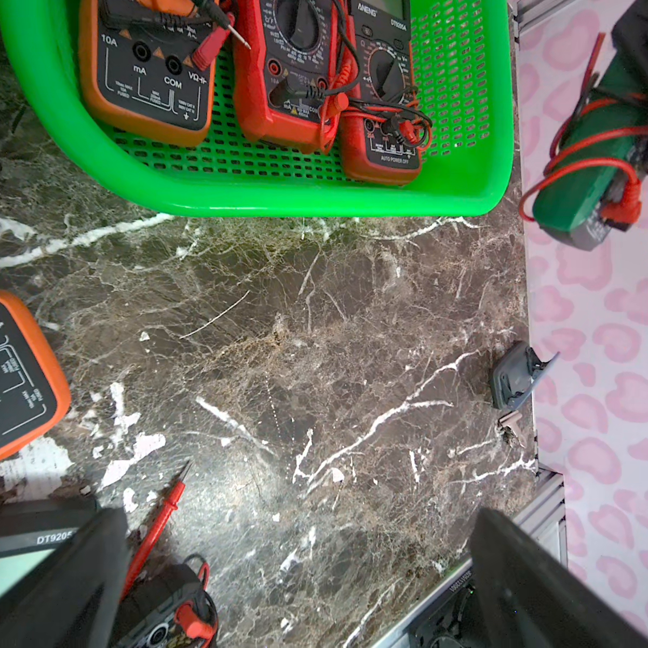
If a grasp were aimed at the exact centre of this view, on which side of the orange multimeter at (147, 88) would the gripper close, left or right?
right
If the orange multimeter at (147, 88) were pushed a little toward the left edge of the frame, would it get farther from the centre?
yes
